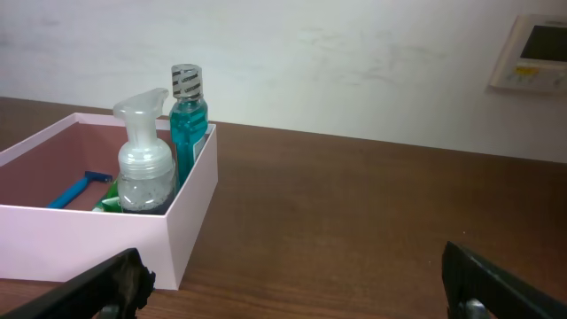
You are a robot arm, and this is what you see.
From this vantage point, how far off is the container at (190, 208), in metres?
0.293
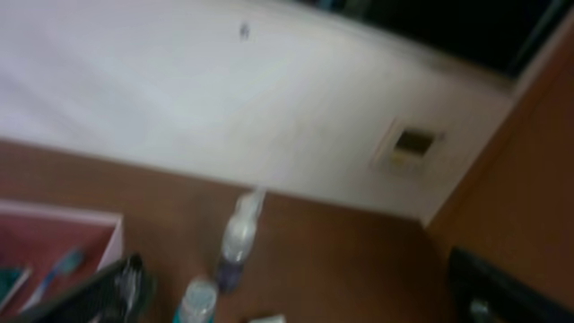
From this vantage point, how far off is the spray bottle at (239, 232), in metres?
0.401
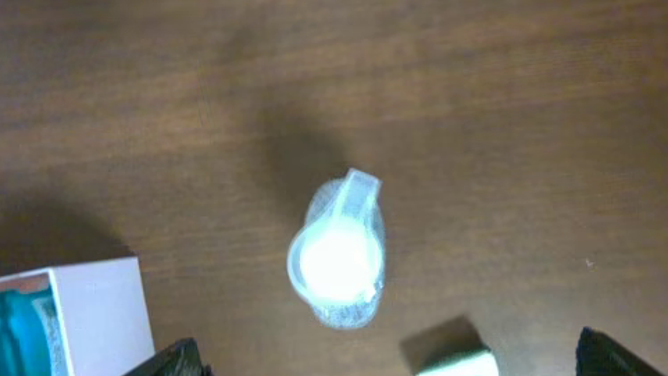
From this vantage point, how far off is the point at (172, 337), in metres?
0.359
